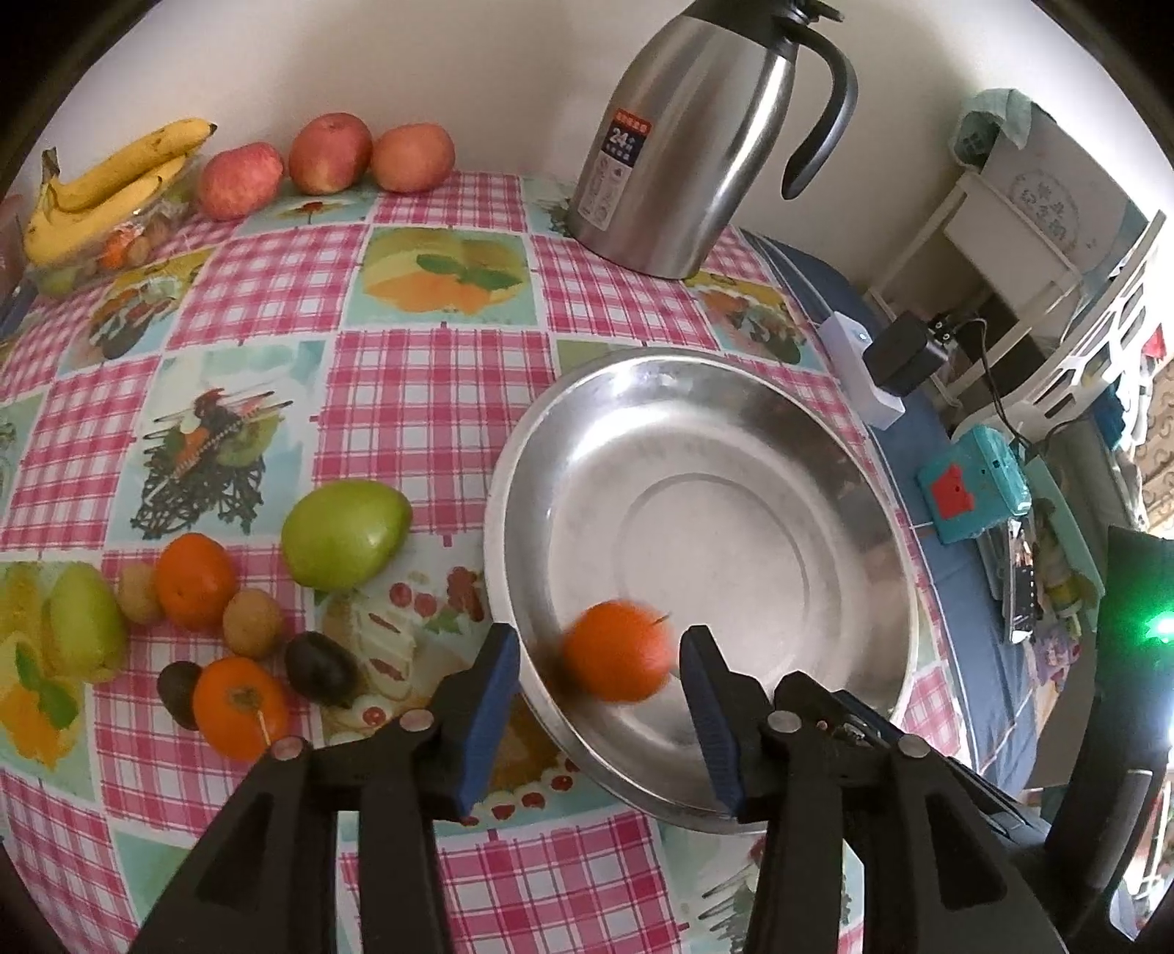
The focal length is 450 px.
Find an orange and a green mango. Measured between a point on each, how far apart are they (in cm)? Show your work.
Orange: at (616, 650), depth: about 14.5 cm
Green mango: at (344, 533), depth: about 13.6 cm
Offset across the image: about 10.0 cm
Depth offset = 14.5 - 13.6 = 0.9 cm
Distance = sqrt(offset across the image^2 + depth offset^2) = sqrt(10.0^2 + 0.9^2) = 10.0 cm
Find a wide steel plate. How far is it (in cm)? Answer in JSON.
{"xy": [734, 514], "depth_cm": 23.5}
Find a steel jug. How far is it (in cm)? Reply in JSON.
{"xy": [690, 140], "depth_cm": 21.9}
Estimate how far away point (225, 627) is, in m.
0.116
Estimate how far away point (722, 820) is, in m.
0.129
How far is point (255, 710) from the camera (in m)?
0.102
